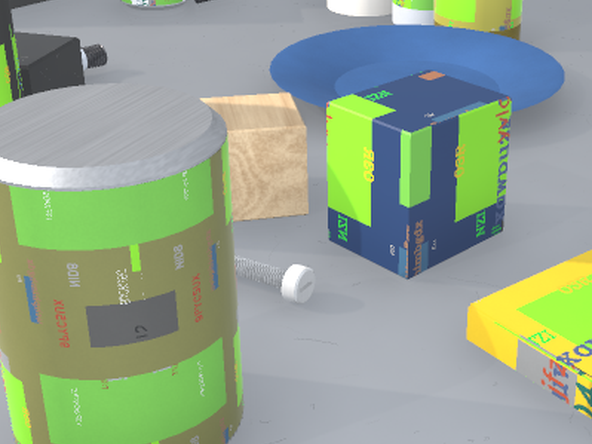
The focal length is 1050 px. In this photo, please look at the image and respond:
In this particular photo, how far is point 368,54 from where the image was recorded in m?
0.695

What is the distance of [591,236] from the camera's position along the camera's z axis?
1.561ft

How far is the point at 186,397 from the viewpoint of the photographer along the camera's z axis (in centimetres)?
32.6

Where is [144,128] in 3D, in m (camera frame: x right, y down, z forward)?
(-0.043, -0.027, 0.312)

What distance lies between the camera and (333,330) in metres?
0.414

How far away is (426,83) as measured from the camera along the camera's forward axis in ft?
1.533

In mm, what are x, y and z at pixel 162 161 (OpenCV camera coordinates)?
(-36, -17, 294)

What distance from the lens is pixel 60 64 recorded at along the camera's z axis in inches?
22.47

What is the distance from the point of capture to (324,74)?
2.167 ft

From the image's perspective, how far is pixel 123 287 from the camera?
0.301 metres
